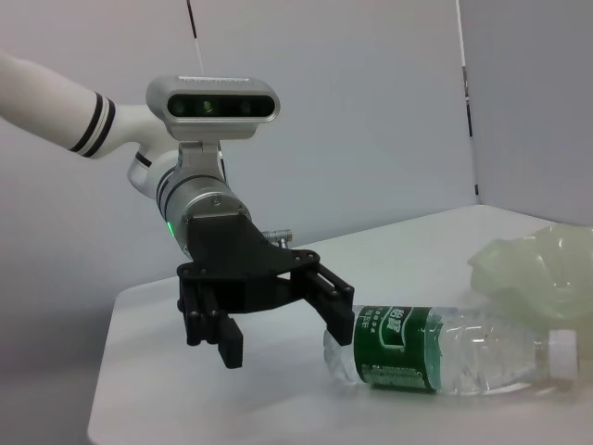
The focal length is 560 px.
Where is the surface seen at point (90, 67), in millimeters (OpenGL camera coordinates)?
(-301, 222, -803)

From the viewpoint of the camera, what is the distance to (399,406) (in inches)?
16.28

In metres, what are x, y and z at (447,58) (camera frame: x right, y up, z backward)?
(0.229, 0.260, -0.889)

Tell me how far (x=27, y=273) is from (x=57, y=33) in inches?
13.57

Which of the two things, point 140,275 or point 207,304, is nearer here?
point 207,304

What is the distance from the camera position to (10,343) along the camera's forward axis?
0.845m

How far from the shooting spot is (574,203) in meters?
0.730

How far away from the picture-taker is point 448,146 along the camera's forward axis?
92.1cm

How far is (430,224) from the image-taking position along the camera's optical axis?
0.884 metres

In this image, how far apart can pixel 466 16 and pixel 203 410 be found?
0.699m

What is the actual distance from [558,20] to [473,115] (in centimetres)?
23.5

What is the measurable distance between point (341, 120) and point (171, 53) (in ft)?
0.895

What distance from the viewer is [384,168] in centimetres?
91.3

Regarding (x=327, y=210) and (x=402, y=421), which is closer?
(x=402, y=421)

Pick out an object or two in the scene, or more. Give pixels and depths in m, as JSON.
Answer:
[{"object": "bottle", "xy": [454, 353], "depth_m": 0.397}]

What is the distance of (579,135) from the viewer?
0.694 metres

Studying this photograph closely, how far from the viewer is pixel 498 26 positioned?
2.610 ft
